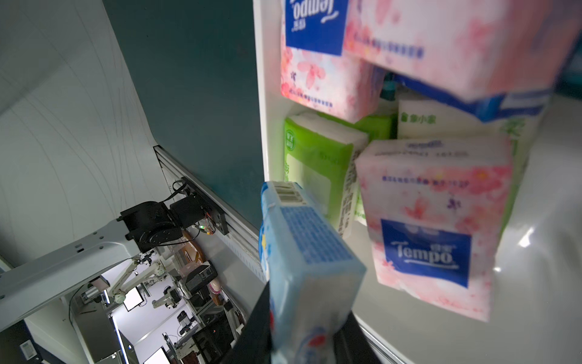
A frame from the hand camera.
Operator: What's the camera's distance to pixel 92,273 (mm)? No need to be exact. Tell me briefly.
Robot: 350 mm from the camera.
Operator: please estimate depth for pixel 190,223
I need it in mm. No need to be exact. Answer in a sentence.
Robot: Pixel 190,223 sits about 458 mm away.
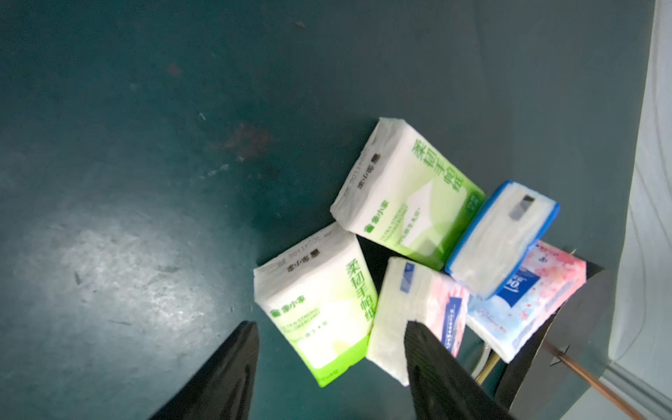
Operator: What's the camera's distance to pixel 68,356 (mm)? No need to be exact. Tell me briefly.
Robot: 105 mm from the camera.
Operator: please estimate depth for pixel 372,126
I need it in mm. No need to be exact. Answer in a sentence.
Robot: Pixel 372,126 sits about 124 mm away.
